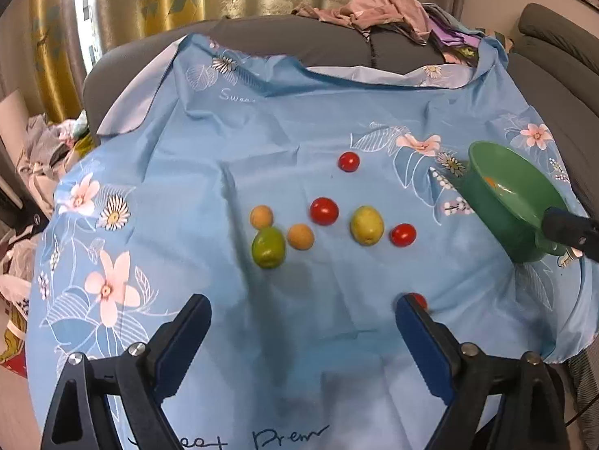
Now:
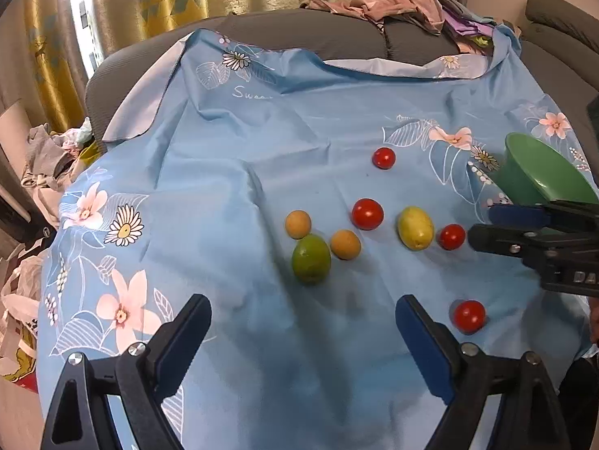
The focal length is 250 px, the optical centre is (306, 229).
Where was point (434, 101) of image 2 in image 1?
[412, 109]
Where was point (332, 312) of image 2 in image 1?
[284, 294]
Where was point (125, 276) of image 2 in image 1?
[111, 256]
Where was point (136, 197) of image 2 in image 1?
[124, 188]
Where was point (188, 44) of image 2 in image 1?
[180, 47]
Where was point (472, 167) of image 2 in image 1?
[433, 172]
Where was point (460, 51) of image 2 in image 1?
[445, 61]
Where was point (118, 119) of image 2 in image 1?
[112, 114]
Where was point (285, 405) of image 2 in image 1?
[236, 370]
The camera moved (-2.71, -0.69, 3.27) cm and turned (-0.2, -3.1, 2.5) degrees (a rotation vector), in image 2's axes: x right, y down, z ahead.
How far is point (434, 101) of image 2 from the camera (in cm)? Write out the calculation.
In image 1: (412, 109)
Lens distortion: too large to triangulate
Depth by eye: about 45.9 cm
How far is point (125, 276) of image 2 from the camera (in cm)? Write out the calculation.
In image 1: (111, 256)
Lens distortion: too large to triangulate
Depth by eye: about 19.9 cm
